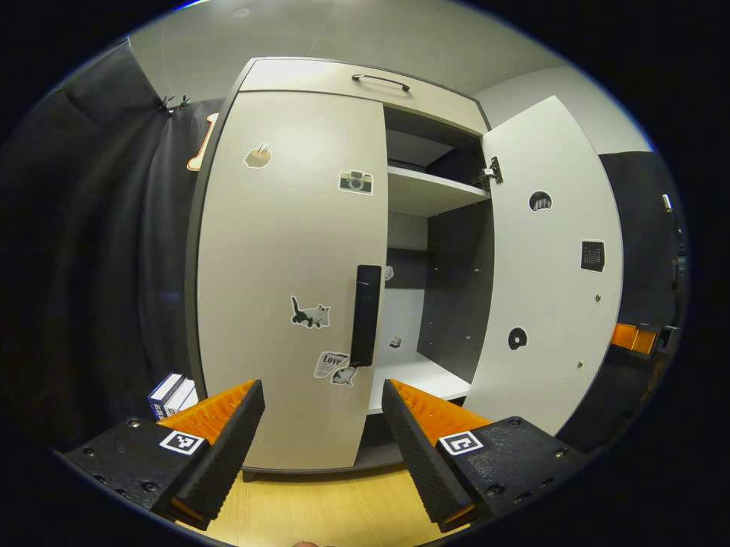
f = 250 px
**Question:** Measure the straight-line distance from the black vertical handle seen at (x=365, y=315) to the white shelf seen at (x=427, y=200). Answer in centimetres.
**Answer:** 34.7 centimetres.

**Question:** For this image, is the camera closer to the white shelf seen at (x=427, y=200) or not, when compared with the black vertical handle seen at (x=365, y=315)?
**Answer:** Nope.

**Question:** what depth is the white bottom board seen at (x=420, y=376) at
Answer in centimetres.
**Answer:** 50.4 centimetres.

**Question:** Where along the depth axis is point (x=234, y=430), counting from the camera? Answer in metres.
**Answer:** 0.075 metres.

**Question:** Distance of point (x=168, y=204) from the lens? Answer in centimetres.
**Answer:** 56.0 centimetres.

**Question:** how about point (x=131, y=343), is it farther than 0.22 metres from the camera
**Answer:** Yep.

